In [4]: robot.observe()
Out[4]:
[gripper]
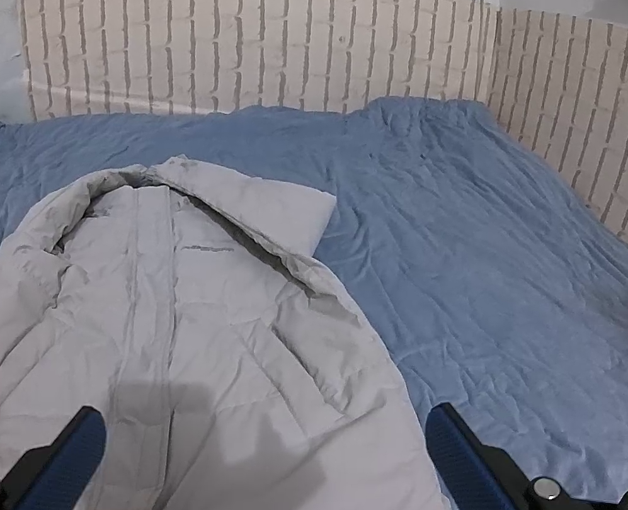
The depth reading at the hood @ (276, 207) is 26.9in.
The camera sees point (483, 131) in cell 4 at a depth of 52.1in.
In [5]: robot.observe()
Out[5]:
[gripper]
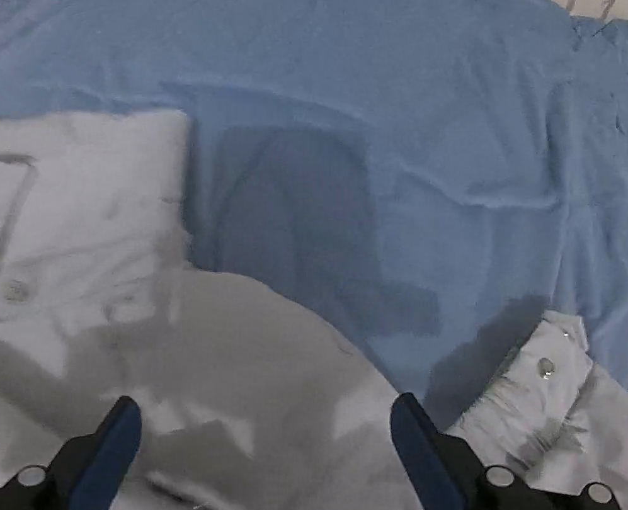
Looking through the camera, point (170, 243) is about 6.3in away.
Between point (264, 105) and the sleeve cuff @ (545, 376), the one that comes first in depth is the sleeve cuff @ (545, 376).
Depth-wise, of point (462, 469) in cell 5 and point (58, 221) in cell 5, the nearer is point (462, 469) in cell 5.
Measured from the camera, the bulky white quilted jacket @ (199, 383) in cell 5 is 5.2in away.
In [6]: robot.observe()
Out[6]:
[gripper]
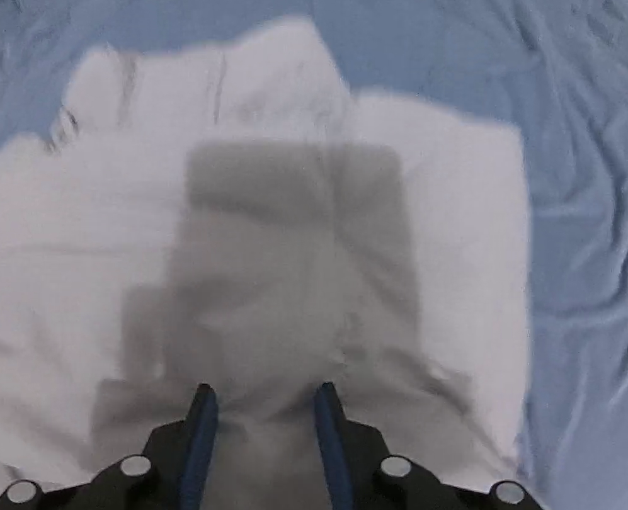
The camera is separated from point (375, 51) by 14.0in.
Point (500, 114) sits 11.9in from the camera.
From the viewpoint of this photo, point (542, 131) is 11.5in away.
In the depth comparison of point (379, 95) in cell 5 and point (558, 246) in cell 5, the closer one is point (558, 246) in cell 5.
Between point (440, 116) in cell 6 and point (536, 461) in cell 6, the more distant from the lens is point (440, 116) in cell 6.
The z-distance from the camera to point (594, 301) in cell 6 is 8.6in.
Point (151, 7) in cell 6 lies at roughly 19.5in from the camera.
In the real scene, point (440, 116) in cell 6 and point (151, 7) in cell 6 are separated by 21.1in, point to point.
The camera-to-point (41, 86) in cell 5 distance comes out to 10.9in.
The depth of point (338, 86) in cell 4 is 59.5in.
